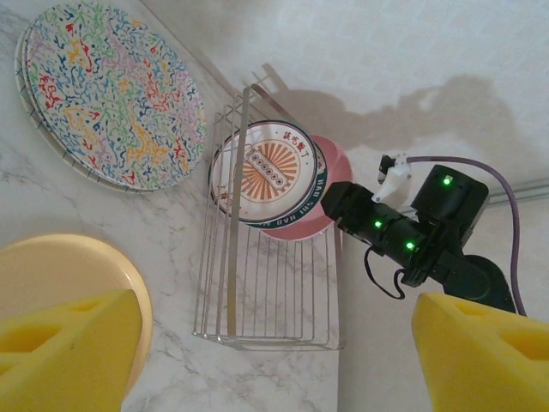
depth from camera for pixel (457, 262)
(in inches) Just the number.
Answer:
14
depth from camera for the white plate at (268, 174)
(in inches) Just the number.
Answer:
21
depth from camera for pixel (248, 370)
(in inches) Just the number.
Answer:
22
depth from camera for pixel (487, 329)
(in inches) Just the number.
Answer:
3
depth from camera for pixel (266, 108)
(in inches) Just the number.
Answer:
26
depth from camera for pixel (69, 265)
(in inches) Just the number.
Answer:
14
